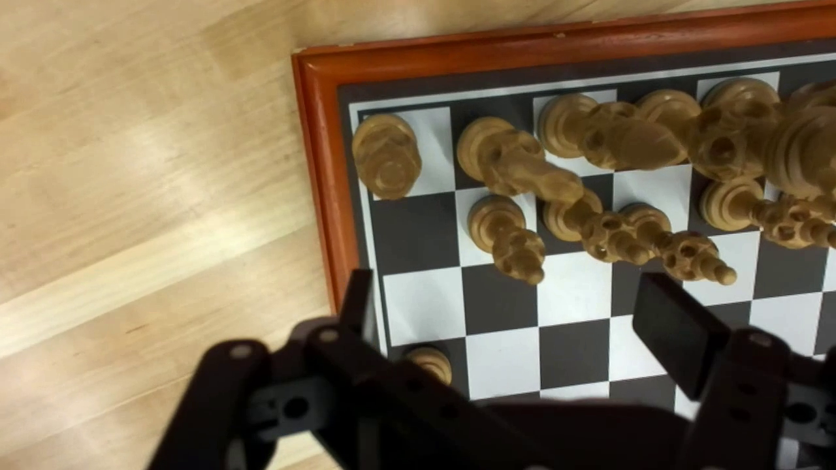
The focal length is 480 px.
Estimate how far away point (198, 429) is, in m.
0.084
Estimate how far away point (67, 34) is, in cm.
22.1
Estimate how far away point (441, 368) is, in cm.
25.3
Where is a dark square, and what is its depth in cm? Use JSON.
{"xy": [576, 341], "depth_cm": 26.7}
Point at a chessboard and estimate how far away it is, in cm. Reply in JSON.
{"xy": [538, 341], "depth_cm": 26.5}
